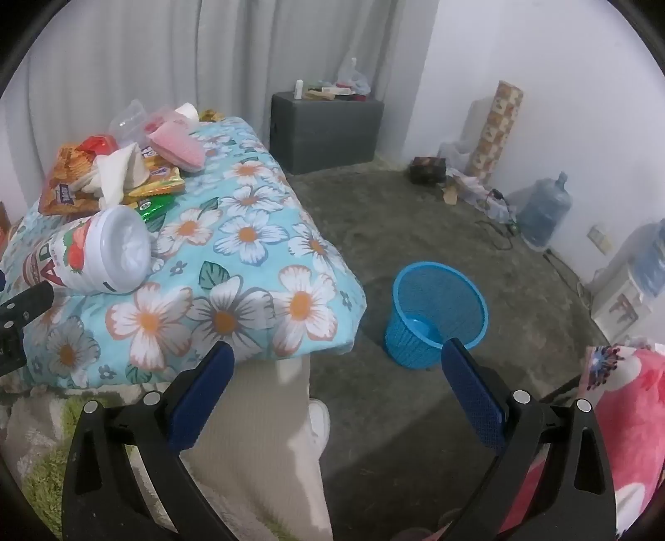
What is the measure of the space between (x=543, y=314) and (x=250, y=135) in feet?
4.009

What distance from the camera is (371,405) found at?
1.902 feet

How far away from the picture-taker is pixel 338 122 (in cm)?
114.4

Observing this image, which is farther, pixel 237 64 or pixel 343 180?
pixel 343 180

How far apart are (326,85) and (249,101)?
42.2cm

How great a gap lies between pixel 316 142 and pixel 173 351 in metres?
1.246

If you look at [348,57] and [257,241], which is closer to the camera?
[257,241]

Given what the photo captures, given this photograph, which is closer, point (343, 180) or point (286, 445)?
point (286, 445)

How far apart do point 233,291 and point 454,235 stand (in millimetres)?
1109

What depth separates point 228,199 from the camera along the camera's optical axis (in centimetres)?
24.7

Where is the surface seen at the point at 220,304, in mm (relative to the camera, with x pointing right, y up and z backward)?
(-85, -23, -168)

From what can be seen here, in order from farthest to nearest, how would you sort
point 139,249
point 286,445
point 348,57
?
point 348,57 → point 286,445 → point 139,249

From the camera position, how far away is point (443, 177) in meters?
1.269

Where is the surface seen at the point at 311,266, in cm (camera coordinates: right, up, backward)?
(-2.4, 0.5, -21.1)

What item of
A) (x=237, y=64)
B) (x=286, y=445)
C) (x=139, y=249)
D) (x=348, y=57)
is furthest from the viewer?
(x=348, y=57)

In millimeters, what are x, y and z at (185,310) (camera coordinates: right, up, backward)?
(-110, -27, -158)

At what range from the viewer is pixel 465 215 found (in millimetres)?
1230

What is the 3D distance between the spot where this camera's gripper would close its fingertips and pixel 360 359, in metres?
0.570

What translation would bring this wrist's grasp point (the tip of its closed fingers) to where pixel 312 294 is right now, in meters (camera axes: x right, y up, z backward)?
(-0.022, 0.020, -0.067)

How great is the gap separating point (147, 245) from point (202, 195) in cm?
11.7

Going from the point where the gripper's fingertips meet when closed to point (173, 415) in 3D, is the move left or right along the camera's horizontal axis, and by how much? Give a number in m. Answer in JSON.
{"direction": "left", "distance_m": 0.050}

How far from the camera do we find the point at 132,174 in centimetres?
20.0

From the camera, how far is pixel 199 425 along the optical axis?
0.217 feet

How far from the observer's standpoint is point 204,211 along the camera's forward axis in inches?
8.97

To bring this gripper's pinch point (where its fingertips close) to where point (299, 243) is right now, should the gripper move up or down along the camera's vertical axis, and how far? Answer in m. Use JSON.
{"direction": "up", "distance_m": 0.062}

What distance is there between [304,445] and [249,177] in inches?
11.61

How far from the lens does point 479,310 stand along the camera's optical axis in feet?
1.895
